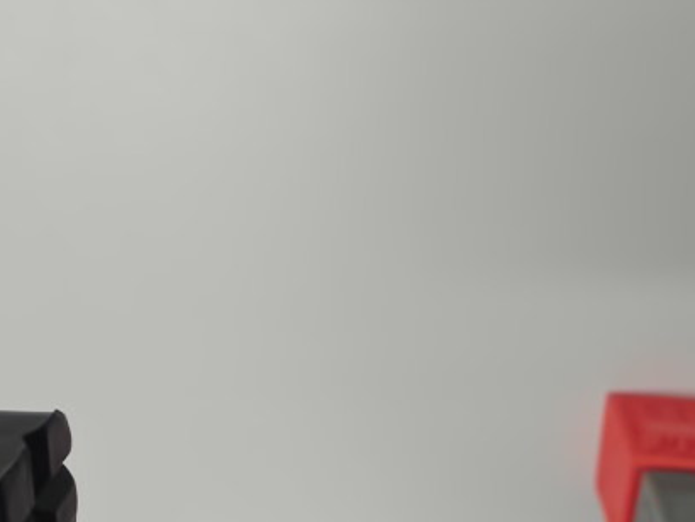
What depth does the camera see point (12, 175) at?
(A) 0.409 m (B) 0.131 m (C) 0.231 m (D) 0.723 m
A
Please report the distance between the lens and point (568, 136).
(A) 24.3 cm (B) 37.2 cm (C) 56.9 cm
B
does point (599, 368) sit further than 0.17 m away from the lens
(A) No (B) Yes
B
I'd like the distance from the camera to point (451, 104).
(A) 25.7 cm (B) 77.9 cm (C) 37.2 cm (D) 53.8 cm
C
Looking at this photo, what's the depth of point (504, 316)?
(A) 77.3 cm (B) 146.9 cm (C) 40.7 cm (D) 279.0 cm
C
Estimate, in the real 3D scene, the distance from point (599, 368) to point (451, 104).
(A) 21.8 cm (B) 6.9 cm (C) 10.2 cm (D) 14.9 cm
D
